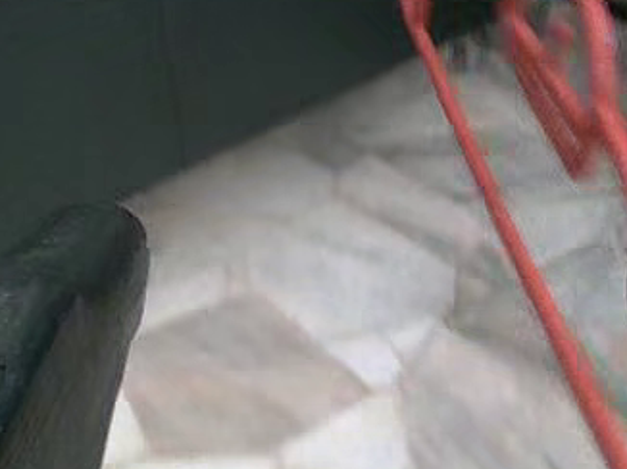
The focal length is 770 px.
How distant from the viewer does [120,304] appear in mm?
90

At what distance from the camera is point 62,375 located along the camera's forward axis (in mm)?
71

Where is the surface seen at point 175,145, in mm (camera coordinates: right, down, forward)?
(-169, -110, 949)

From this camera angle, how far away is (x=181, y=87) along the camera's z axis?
2.975 feet

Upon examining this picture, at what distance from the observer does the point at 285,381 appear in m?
1.01

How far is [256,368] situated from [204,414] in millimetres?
95

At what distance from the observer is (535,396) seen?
1.01 m

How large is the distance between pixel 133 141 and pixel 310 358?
37.1 centimetres

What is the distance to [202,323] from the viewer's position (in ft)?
3.54

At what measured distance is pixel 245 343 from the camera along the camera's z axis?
105.7cm

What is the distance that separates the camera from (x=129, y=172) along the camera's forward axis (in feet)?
3.02

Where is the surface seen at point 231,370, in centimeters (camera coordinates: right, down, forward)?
(-10.8, 17.9, 102.3)

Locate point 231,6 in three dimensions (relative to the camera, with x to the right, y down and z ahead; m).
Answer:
(-0.095, -0.264, 0.891)

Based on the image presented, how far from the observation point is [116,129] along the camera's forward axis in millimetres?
874

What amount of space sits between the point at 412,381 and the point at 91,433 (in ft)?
3.17
